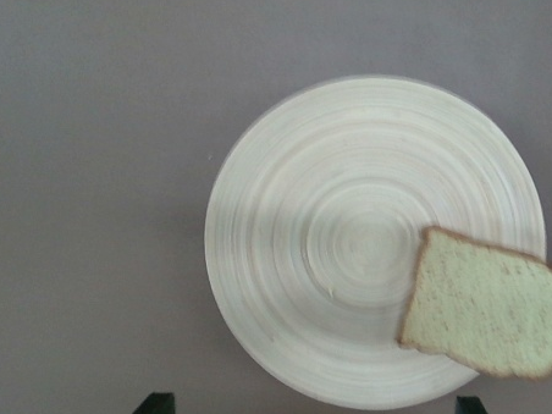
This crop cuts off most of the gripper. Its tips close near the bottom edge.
Moving straight along its axis, the tool tip reaches the level of the plate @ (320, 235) after 28 cm.
Horizontally, the bread is offset from the gripper to the right.
Going by the hand-eye camera, the hand must shift toward the plate up.
